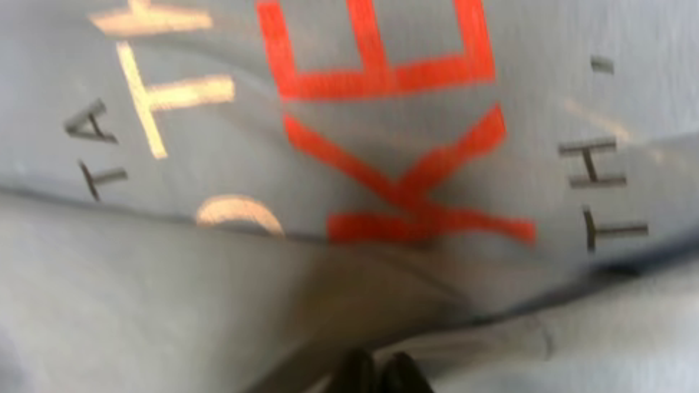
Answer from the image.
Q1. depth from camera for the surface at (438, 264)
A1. Approx. 12.1cm.

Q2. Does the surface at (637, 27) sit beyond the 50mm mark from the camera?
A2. Yes.

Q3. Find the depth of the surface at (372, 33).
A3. Approx. 11.6cm.

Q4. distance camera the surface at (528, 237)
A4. Approx. 11.5cm.

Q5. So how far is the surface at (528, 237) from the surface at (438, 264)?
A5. Approx. 2.4cm.

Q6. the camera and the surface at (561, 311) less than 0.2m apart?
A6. Yes.

